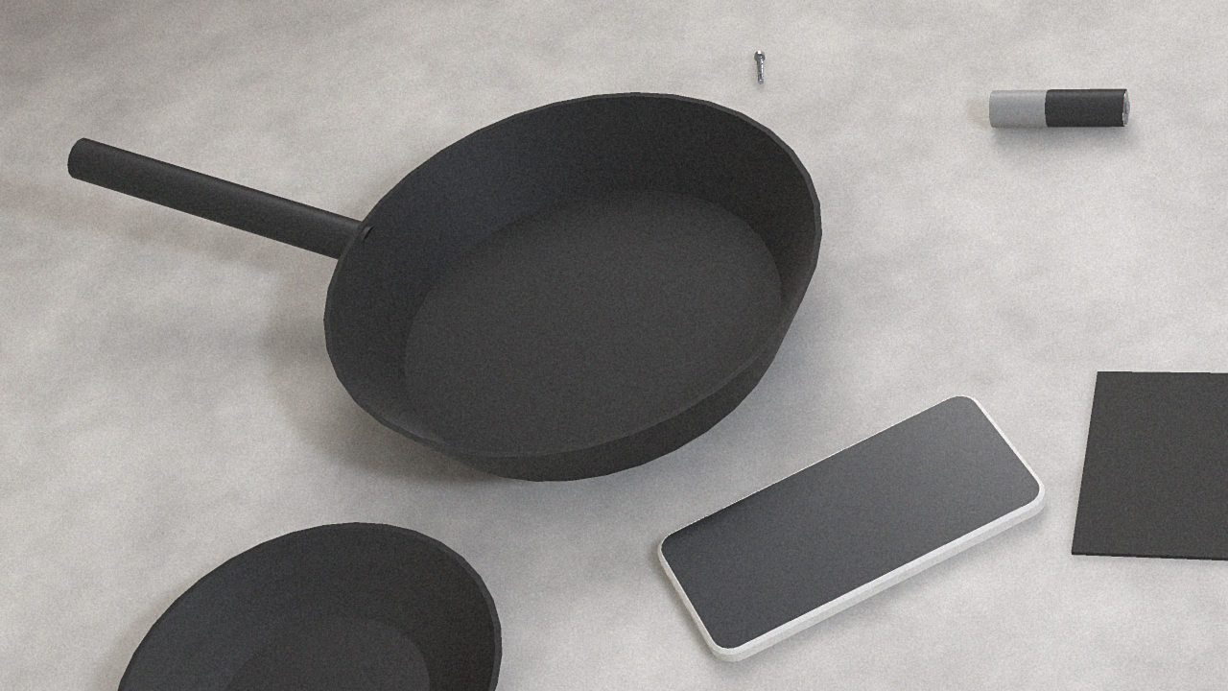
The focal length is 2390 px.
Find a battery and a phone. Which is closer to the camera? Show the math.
Battery: at (1059, 107), depth ≈ 115.1 cm
Phone: at (849, 527), depth ≈ 101.1 cm
Depths: 101.1 < 115.1
Answer: phone
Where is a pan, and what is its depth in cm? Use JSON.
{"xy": [548, 277], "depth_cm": 117.3}
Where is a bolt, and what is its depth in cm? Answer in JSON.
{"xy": [760, 59], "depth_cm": 125.0}
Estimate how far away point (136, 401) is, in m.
1.19
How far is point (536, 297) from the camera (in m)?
1.17
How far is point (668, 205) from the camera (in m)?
1.19
